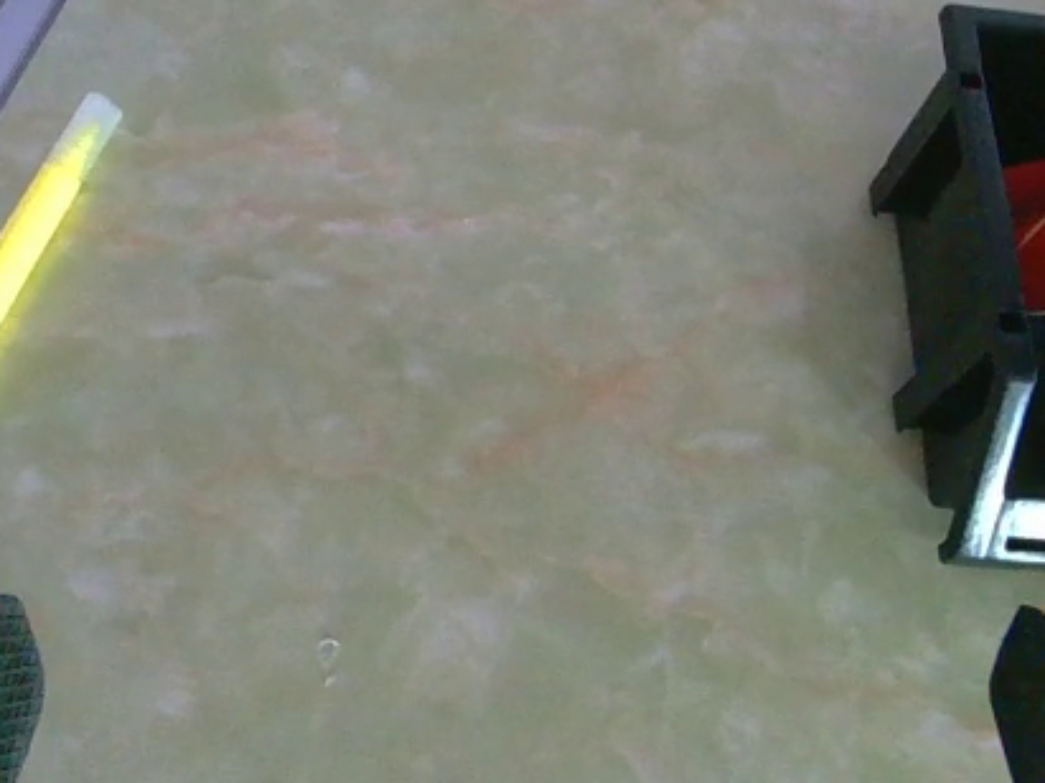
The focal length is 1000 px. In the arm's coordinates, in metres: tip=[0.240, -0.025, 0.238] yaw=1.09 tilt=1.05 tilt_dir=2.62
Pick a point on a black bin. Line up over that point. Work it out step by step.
Black bin: at (957, 306)
Spot straight below the gripper: (458, 779)
Gap right in the image ≈ 0.153 m
Gap up in the image ≈ 0.136 m
Image right, in the arm's axes = (cos(yaw), sin(yaw)) = (cos(1.09), sin(1.09)) = (0.462, 0.887)
Image up, in the arm's axes = (-sin(yaw), cos(yaw)) = (-0.887, 0.462)
Move = gap right · image right + gap up · image up = 0.153 · (0.462, 0.887) + 0.136 · (-0.887, 0.462) = (-0.050, 0.199) m
New position = tip + move = (0.240, -0.025) + (-0.050, 0.199) = (0.190, 0.174) m
Length of the move = √((-0.050)² + 0.199²) = 0.205 m
Lined up to begin with (within 0.02 m)? 0.205 ≥ 0.02, so no
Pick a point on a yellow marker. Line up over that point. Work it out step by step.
Yellow marker: at (11, 255)
Spot straight below the gripper: (458, 779)
Gap right in the image ≈ -0.165 m
Gap up in the image ≈ 0.160 m
Image right, in the arm's axes = (cos(yaw), sin(yaw)) = (cos(1.09), sin(1.09)) = (0.462, 0.887)
Image up, in the arm's axes = (-sin(yaw), cos(yaw)) = (-0.887, 0.462)
Move = gap right · image right + gap up · image up = -0.165 · (0.462, 0.887) + 0.160 · (-0.887, 0.462) = (-0.218, -0.072) m
New position = tip + move = (0.240, -0.025) + (-0.218, -0.072) = (0.022, -0.097) m
Length of the move = √((-0.218)² + (-0.072)²) = 0.230 m
Lined up to begin with (within 0.02 m)? 0.230 ≥ 0.02, so no
